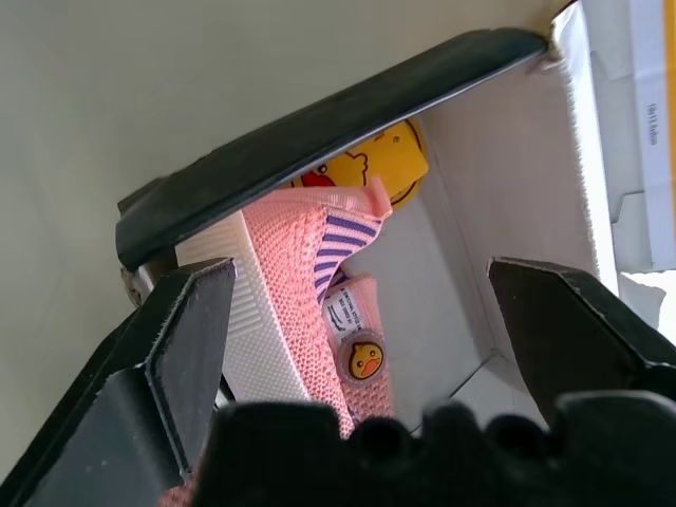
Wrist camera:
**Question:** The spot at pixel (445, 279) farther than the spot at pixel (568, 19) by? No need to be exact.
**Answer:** 0.11 metres

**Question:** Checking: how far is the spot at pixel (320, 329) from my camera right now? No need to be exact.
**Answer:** 0.13 metres

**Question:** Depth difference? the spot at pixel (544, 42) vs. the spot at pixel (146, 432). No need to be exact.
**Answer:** 0.05 metres

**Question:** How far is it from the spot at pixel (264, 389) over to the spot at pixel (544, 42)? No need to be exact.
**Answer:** 0.12 metres

